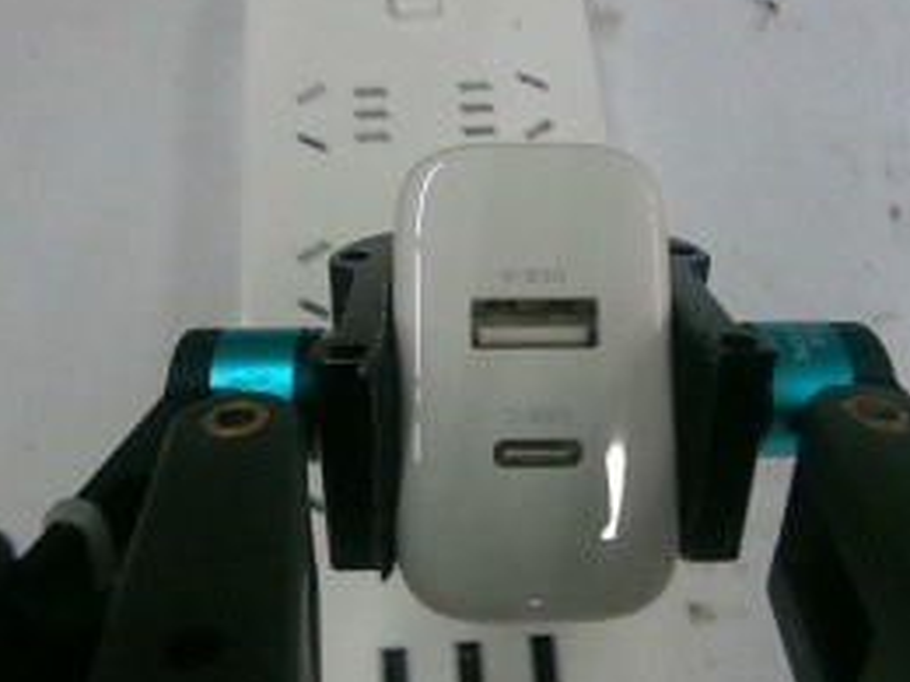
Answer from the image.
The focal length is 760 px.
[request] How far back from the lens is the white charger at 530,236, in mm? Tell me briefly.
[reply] The depth of the white charger at 530,236 is 96 millimeters.
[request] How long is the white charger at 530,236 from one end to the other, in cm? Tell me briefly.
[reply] Taking its longest dimension, the white charger at 530,236 measures about 5.9 centimeters.
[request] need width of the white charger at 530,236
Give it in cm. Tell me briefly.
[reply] A grasp on the white charger at 530,236 requires a jaw opening of about 3.3 centimeters.
